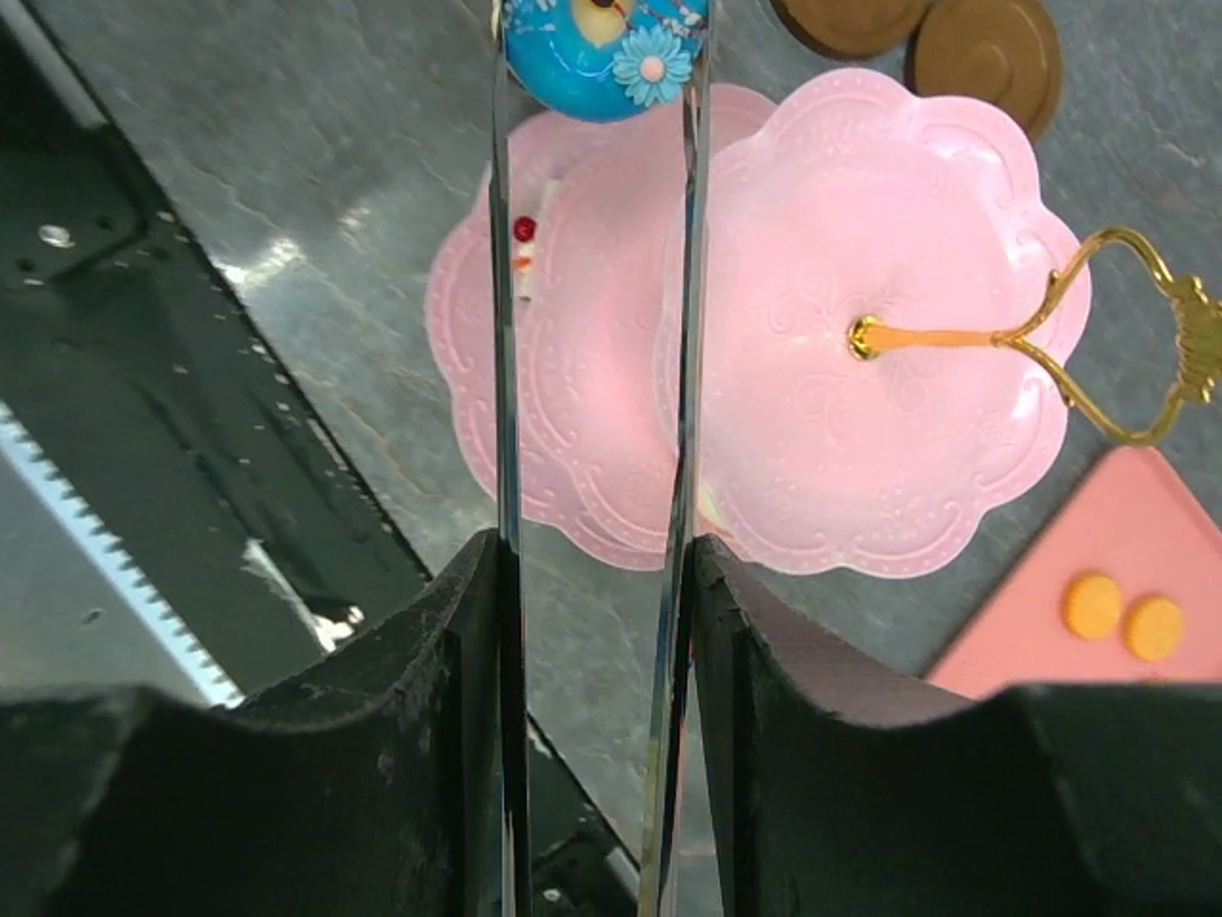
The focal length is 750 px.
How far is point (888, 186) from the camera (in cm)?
23.1
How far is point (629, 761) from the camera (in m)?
0.464
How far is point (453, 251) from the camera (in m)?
0.389
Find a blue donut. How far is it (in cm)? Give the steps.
Position in the image: (596, 58)
Edge pixels: (508, 61), (692, 61)
Size in the image = 692 - 508 = 184 px
Real size ≈ 4.9 cm
Depth = focal length · real size / size in the image = 750 · 4.9 / 184 = 20.0 cm
